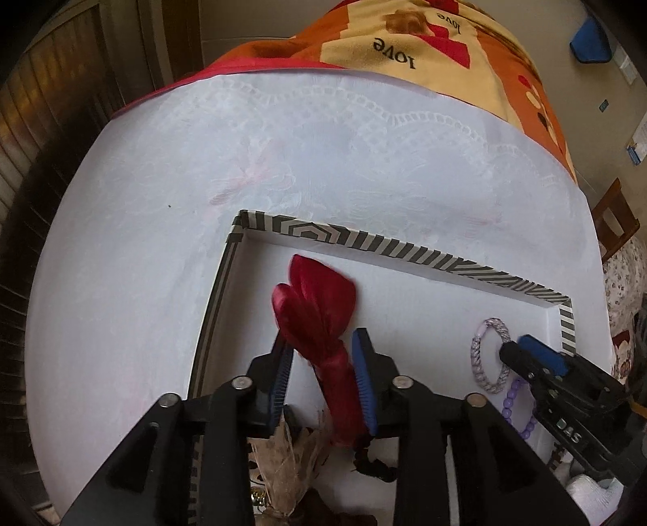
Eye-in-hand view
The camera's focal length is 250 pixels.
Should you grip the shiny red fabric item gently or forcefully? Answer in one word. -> Gently
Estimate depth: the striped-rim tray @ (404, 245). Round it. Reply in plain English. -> The camera is 15 centimeters from the striped-rim tray @ (404, 245).
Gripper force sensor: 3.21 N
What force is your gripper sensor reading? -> The gripper force sensor reads 3.21 N.
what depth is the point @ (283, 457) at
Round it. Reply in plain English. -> About 10 centimeters.
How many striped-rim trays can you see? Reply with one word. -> One
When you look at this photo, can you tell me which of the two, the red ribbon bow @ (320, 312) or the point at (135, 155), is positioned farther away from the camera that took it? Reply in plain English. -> Looks like the point at (135, 155).
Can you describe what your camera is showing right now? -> Black gripper jaws reach over a white tray with a striped rim on a white-covered table, with a shiny red fabric item, bracelets and other small accessories in the tray.
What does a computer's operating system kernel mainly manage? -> Hardware resources and running processes
